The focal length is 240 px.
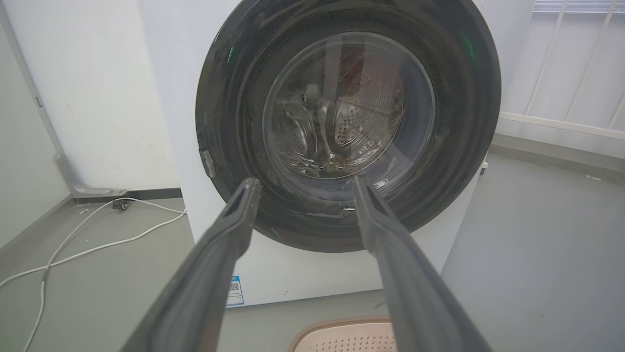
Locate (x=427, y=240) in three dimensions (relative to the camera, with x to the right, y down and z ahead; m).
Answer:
(0.282, 0.175, 0.582)

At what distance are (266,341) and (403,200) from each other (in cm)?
45.7

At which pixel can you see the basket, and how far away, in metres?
(342, 337), 0.453 metres

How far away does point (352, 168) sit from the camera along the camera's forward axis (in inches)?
20.12

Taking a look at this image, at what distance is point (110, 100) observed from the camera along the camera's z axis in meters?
0.884

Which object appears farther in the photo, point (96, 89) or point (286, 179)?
point (96, 89)

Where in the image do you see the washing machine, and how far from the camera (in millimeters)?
(302, 273), 575 millimeters

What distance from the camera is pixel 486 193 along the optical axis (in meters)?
1.114

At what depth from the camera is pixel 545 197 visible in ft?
3.509

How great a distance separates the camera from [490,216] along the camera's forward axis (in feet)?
3.157

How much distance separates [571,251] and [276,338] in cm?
101.1

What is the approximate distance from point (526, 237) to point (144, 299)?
127.3 cm

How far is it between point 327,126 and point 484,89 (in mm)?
266

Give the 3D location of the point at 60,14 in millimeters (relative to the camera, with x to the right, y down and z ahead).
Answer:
(-842, -514, 731)

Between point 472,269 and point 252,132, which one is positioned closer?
point 252,132

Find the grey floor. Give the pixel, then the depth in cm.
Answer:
[536, 254], 77.3 cm

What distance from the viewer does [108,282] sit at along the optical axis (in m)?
0.695

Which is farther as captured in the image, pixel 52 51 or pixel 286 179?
pixel 52 51

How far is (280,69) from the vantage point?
1.186 ft

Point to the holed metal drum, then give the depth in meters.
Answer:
(351, 122), 0.471 meters

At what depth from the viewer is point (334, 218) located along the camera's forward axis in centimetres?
48.9

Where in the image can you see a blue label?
(235,291)

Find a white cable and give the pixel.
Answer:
(132, 235)
